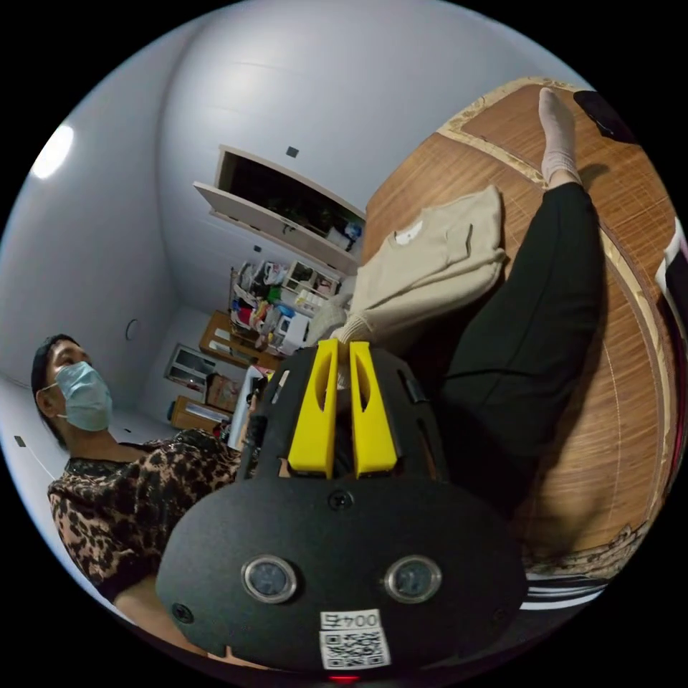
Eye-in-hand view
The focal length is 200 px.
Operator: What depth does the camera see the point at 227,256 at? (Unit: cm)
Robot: Depth: 269.9 centimetres.
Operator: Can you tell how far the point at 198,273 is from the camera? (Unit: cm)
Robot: I'd estimate 304.3 centimetres.
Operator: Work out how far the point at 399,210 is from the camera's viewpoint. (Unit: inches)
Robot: 33.6 inches, roughly.
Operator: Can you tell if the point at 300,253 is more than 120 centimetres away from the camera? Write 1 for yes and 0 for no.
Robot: 1
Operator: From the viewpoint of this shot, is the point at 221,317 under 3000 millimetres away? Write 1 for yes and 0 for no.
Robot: 0
